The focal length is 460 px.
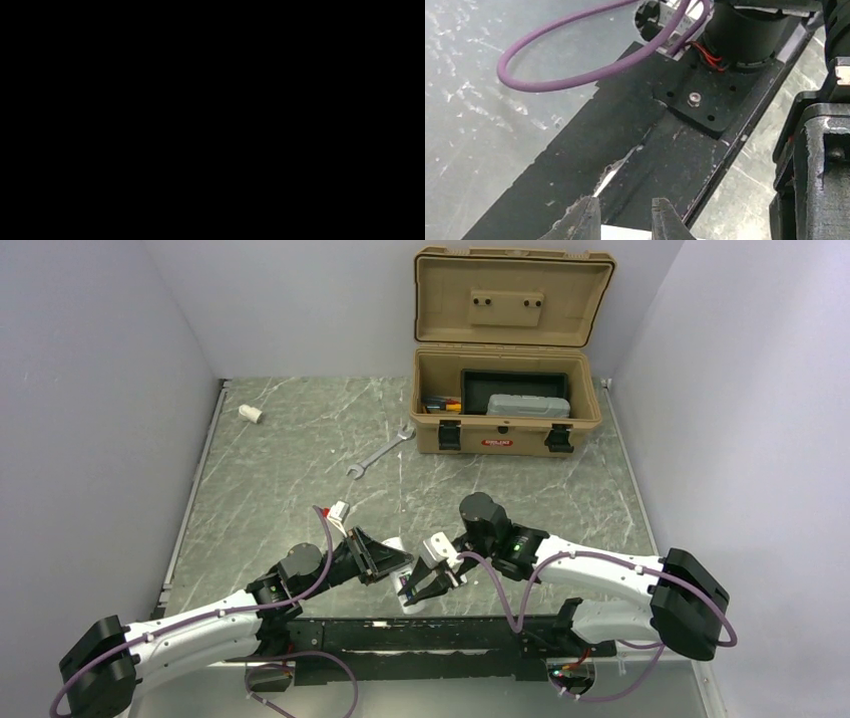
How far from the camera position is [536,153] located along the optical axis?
35.3 centimetres

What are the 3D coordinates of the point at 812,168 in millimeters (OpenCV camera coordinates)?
(50, 14, 129)

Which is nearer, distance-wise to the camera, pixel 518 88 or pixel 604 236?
pixel 604 236

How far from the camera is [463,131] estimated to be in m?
0.359

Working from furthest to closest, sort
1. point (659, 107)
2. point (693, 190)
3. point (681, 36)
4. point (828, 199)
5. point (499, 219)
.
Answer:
point (681, 36) → point (659, 107) → point (693, 190) → point (499, 219) → point (828, 199)

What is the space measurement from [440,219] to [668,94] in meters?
0.203

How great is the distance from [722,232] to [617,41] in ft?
0.654

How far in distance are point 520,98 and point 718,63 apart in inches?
6.90

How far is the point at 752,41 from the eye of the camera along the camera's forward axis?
388 millimetres

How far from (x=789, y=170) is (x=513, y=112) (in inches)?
10.27

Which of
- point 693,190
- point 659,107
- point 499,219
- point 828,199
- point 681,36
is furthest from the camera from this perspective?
point 681,36

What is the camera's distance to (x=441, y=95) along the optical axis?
377mm

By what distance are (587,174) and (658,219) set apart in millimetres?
230

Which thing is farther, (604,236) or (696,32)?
(696,32)

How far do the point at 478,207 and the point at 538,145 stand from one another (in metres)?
0.065

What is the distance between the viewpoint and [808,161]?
0.131 m

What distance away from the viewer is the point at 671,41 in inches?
16.93

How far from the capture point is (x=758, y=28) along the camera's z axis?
0.376m

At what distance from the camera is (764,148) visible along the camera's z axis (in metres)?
0.382

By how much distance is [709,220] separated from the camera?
1.113 feet

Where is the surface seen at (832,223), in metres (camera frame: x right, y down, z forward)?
(0.058, 0.031, 0.133)

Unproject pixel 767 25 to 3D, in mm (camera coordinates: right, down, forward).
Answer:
(105, -76, 374)

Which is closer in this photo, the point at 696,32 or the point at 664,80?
the point at 664,80
